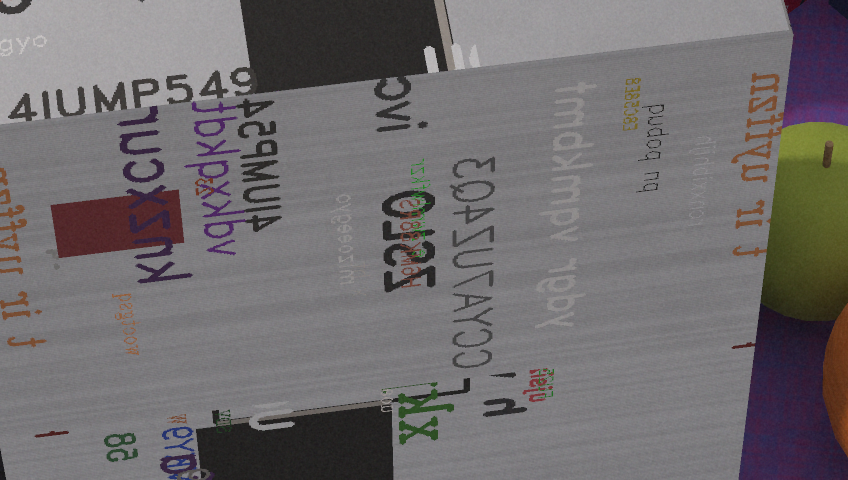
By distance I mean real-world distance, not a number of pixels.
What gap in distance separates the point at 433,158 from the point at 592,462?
0.447 ft

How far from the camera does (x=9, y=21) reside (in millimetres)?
729

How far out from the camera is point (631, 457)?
0.850 metres

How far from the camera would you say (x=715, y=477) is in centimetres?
86.4

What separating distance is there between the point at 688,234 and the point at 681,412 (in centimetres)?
7.4

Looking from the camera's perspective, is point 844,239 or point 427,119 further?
point 844,239

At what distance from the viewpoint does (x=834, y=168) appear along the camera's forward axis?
1.019 metres

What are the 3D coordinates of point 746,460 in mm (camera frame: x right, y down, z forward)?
(97, 66, 1024)

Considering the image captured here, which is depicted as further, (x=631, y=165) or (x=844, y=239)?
(x=844, y=239)

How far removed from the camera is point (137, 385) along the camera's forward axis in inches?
31.25

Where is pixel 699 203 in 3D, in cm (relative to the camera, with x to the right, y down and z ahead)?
(6.2, -0.8, 76.9)

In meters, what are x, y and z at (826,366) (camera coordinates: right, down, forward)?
(0.117, 0.037, 0.994)

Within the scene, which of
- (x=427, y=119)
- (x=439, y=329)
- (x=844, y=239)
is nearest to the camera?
(x=427, y=119)

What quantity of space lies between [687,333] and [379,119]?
119mm

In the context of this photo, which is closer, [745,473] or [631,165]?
[631,165]

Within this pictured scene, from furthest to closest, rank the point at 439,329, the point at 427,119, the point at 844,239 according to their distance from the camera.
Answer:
the point at 844,239
the point at 439,329
the point at 427,119

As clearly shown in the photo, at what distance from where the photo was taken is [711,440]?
85.0 cm

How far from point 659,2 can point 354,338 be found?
0.382 ft

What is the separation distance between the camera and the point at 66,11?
28.75 inches

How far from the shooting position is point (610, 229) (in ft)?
2.534

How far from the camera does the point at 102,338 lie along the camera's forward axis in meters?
0.777

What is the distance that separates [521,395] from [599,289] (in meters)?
0.044

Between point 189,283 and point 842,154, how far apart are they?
315 millimetres
